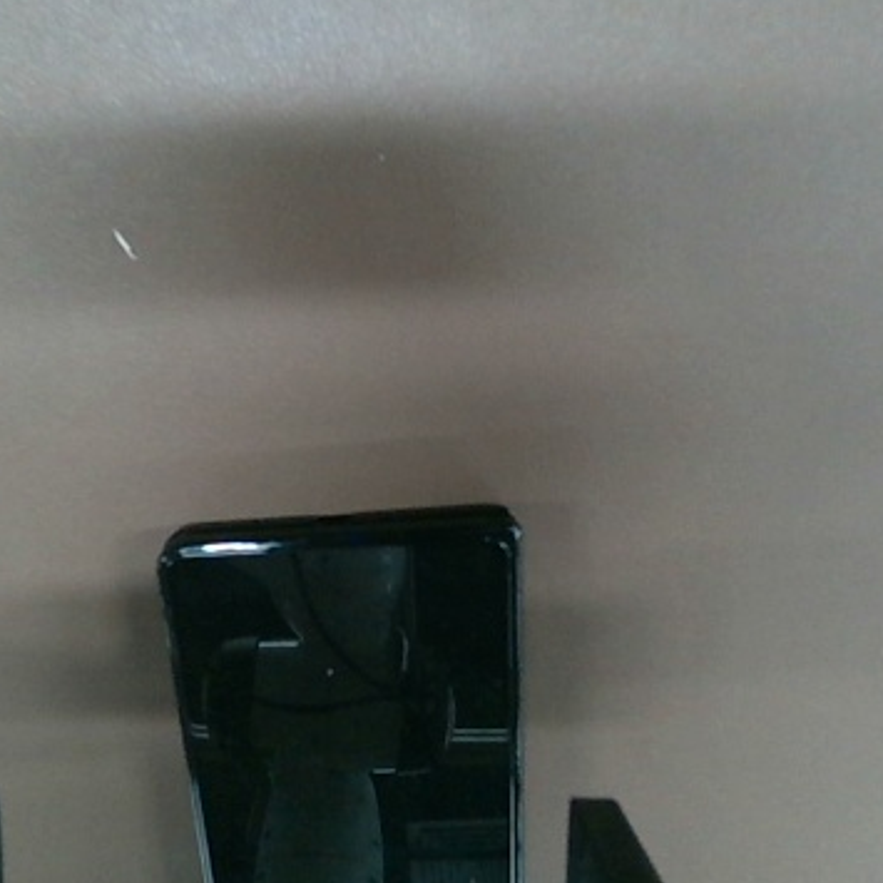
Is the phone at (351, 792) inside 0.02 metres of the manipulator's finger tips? No.
